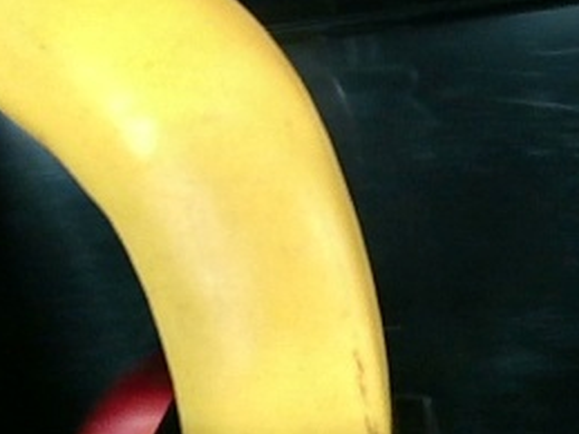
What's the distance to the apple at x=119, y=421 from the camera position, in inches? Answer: Approximately 11 inches
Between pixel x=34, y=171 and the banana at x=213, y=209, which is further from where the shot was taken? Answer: Pixel x=34, y=171
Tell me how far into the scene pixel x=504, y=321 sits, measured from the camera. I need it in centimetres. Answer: Approximately 33 centimetres
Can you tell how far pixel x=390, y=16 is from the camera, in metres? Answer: Approximately 0.31 metres
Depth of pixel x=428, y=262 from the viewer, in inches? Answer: Approximately 13 inches
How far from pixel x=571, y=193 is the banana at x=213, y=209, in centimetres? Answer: Approximately 23 centimetres
